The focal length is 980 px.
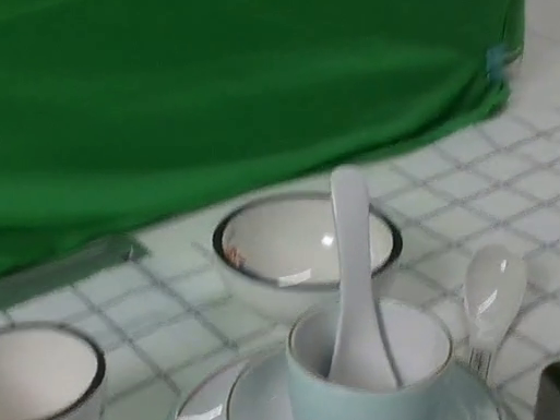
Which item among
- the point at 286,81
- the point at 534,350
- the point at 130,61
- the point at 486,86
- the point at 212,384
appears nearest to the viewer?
the point at 212,384

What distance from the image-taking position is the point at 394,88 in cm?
82.7

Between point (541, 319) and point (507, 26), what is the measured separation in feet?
1.19

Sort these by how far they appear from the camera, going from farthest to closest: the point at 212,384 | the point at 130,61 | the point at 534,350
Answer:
the point at 130,61 > the point at 534,350 > the point at 212,384

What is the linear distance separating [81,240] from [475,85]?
1.308 ft

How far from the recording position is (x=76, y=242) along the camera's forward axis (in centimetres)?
68.1

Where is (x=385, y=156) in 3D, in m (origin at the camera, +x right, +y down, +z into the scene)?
(0.088, -0.045, 0.825)

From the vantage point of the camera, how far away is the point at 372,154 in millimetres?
822

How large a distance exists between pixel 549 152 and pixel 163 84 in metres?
0.34

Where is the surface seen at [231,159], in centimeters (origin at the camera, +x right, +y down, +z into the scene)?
(-3.7, -3.8, 75.0)

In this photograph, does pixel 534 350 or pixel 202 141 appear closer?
pixel 534 350

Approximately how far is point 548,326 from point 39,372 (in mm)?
315

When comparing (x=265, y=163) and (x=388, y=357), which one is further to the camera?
(x=265, y=163)

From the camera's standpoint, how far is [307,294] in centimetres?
54.5

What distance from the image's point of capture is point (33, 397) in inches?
18.45

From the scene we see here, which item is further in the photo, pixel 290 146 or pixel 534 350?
pixel 290 146

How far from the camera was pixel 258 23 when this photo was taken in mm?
722

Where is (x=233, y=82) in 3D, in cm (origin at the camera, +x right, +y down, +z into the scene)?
(-3.5, -9.5, 72.6)

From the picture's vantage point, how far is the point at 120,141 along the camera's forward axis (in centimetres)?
68.5

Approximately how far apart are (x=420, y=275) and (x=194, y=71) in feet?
0.70

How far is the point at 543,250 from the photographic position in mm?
696

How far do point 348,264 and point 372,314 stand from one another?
26 mm

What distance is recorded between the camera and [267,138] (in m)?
0.76
